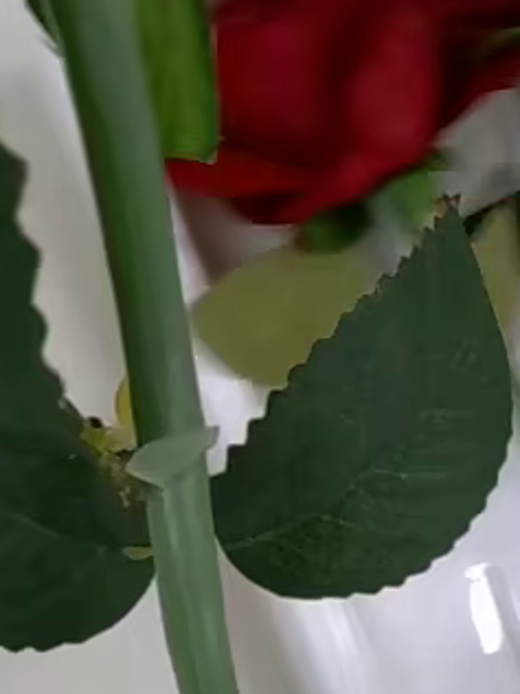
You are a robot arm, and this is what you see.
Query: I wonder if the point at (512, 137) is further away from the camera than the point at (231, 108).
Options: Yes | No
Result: Yes
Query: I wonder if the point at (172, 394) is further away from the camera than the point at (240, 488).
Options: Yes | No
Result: No
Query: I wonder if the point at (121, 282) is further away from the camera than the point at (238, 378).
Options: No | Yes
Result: No
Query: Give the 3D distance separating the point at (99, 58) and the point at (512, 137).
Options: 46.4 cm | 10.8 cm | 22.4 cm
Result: 22.4 cm
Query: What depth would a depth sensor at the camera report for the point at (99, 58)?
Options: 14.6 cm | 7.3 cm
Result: 7.3 cm
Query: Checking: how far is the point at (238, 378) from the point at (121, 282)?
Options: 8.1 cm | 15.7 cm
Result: 15.7 cm
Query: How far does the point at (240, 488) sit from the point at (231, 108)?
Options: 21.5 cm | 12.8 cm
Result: 12.8 cm
